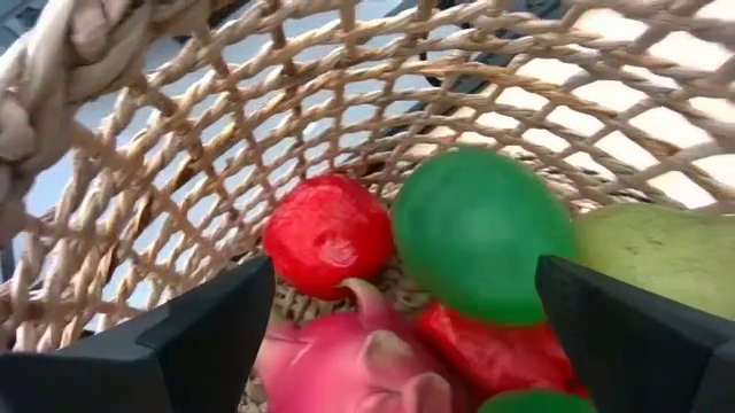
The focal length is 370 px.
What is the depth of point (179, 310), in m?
0.071
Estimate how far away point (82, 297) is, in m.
0.142
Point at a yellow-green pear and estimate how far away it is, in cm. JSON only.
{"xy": [659, 252], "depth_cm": 13.7}
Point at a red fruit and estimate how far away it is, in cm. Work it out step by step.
Location: (327, 233)
Edge pixels: (288, 282), (371, 193)
Apparent size = sqrt((371 - 288)^2 + (282 - 193)^2) = 122 px
True size: about 7.6 cm
Distance = focal length * true size / apparent size = 370 * 7.6 / 122 = 23.0 cm
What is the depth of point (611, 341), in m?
0.077
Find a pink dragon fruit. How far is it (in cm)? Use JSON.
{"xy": [343, 361], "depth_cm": 16.0}
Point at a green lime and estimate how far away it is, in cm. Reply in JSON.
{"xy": [482, 230], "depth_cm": 14.5}
